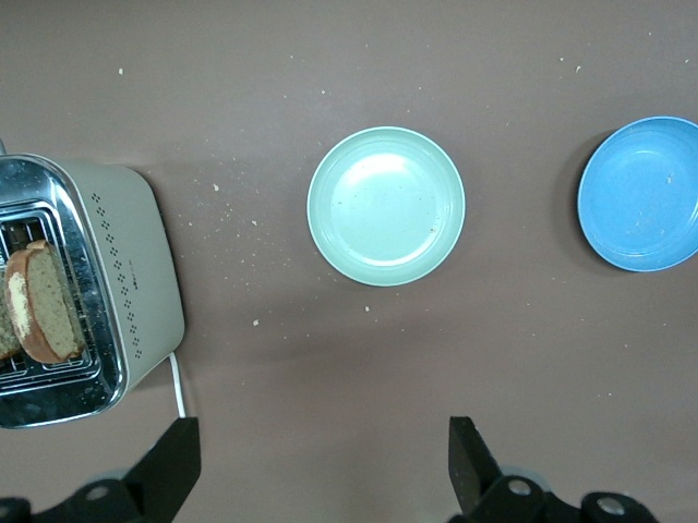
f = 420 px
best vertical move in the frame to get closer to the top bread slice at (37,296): up
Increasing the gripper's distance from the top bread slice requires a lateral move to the right.
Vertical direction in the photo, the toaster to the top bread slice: down.
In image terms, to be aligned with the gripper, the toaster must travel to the right.
